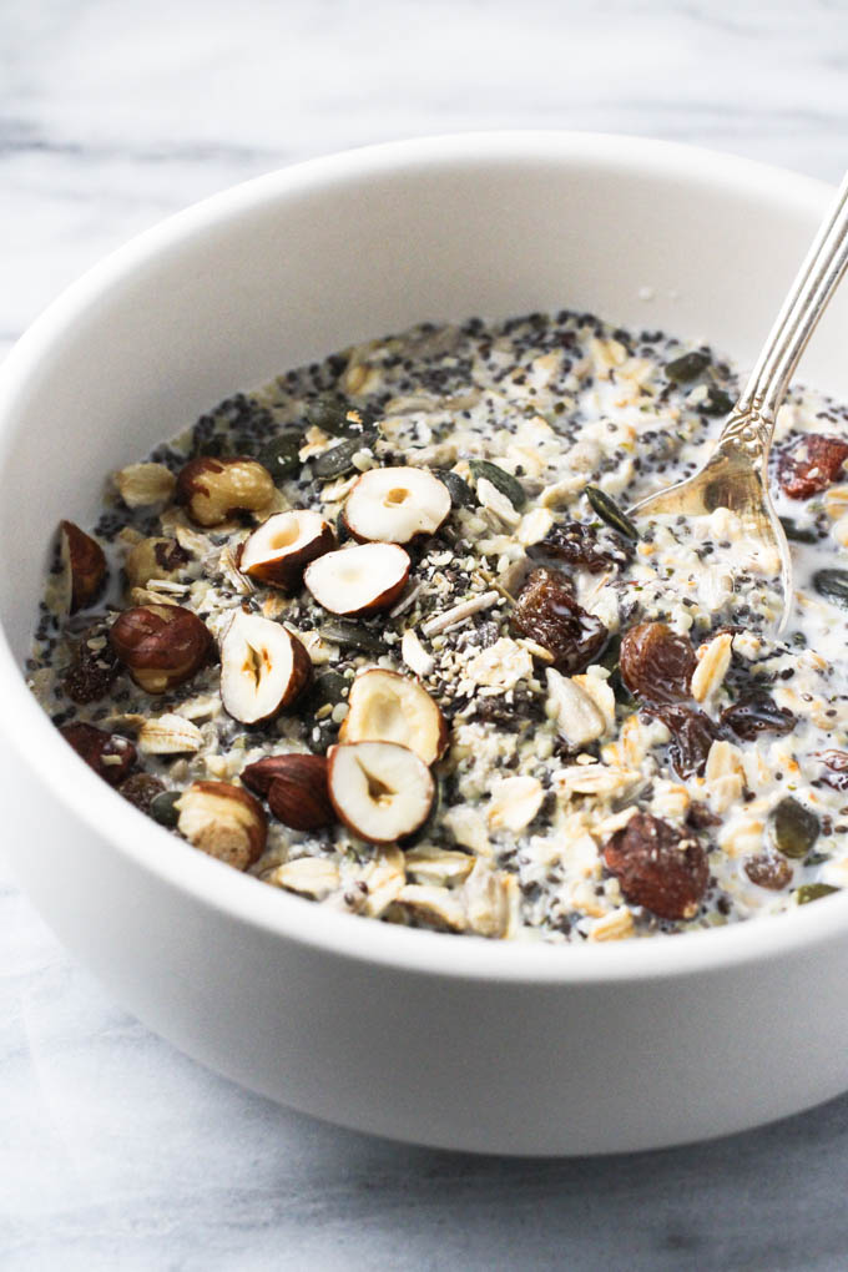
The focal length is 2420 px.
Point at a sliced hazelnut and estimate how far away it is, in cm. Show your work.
Pixel: (261, 669)
Endpoints: (256, 722), (261, 616)
Size in the image = sqrt((261 - 256)^2 + (722 - 616)^2) = 106 px
Actual size ≈ 1.5 cm
Depth = focal length * actual size / size in the image = 2420 * 1.5 / 106 = 34.2 cm
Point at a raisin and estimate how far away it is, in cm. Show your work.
Pixel: (657, 867)
Endpoints: (621, 829), (697, 904)
Size in the image = sqrt((697 - 621)^2 + (904 - 829)^2) = 107 px
Actual size ≈ 1.4 cm
Depth = focal length * actual size / size in the image = 2420 * 1.4 / 107 = 31.7 cm
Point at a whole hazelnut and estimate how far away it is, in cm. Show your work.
Pixel: (160, 645)
Endpoints: (110, 637), (208, 652)
Size in the image = sqrt((208 - 110)^2 + (652 - 637)^2) = 99 px
Actual size ≈ 1.4 cm
Depth = focal length * actual size / size in the image = 2420 * 1.4 / 99 = 34.2 cm
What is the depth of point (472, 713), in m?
0.333
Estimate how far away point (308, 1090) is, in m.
0.303
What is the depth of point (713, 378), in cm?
39.4
